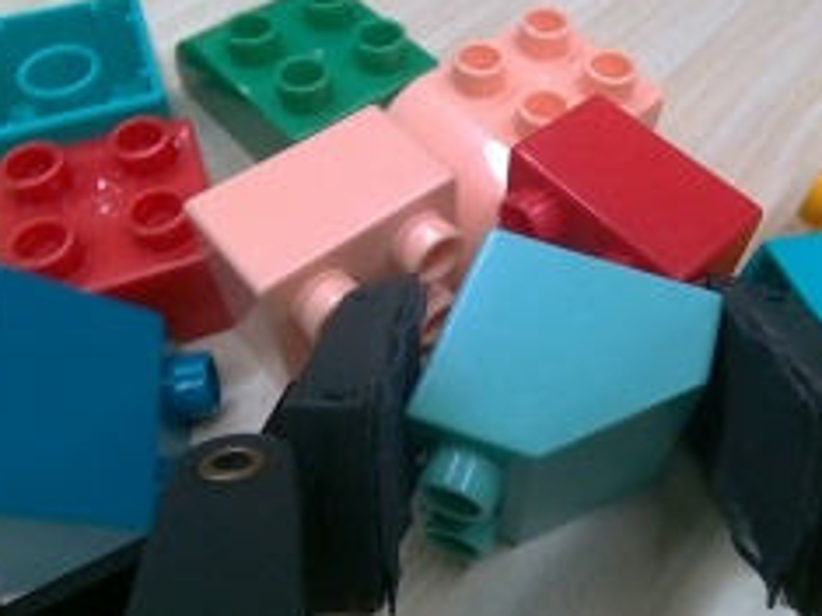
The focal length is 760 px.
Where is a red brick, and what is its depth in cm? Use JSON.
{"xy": [627, 190], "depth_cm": 11.3}
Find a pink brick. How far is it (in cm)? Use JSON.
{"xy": [323, 222], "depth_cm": 9.3}
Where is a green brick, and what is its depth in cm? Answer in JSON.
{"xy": [309, 57], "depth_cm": 13.3}
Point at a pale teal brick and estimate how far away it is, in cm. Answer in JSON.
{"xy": [561, 379], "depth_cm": 8.2}
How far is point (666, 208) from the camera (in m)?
0.103
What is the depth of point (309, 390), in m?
0.071
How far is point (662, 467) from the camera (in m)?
0.111
